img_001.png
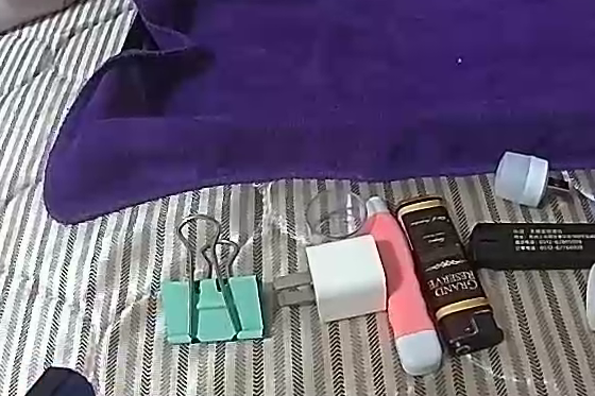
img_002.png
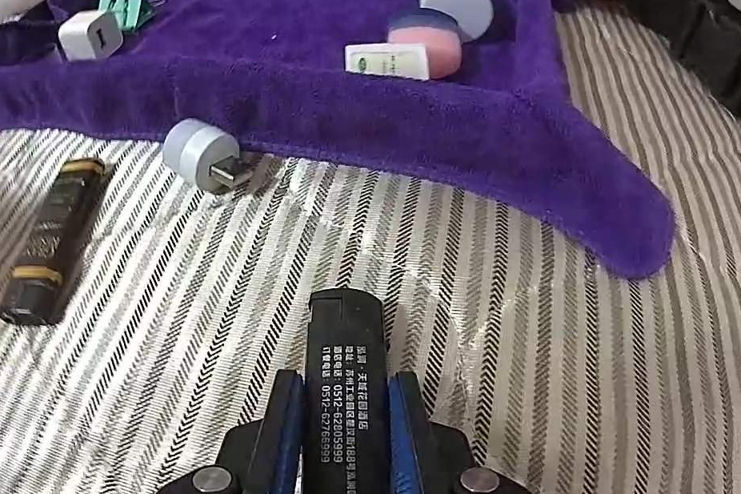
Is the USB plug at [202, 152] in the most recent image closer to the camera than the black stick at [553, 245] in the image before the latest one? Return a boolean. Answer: true
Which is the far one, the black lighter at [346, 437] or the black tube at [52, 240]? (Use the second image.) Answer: the black tube
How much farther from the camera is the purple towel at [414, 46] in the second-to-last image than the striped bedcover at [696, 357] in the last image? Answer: 26.4cm
